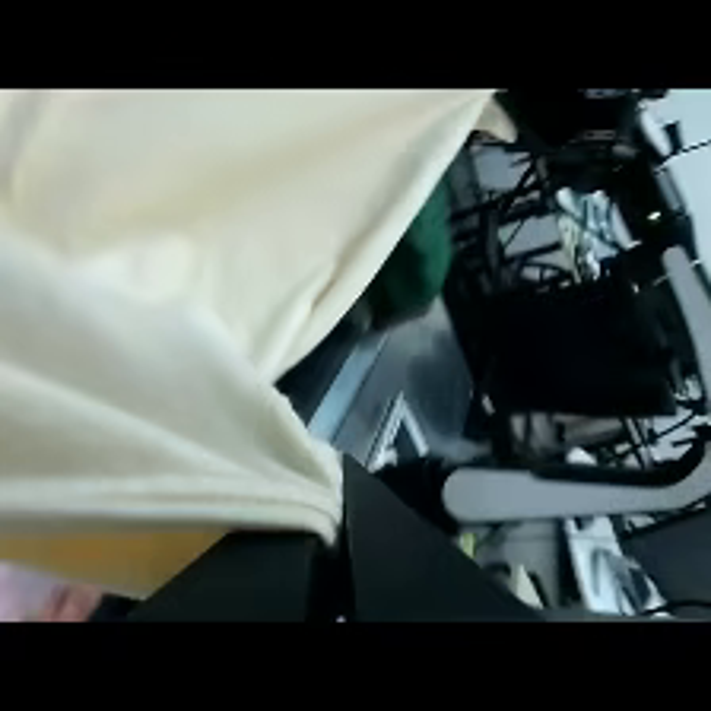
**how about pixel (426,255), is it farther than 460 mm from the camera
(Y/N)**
Y

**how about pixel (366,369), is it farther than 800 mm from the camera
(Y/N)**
Y

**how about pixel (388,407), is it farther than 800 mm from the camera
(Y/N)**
Y

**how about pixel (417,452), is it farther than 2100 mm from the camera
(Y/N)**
N

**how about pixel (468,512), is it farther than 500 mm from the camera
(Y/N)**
Y

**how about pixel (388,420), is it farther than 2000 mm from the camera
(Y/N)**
N

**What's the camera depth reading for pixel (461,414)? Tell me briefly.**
1276 mm from the camera.

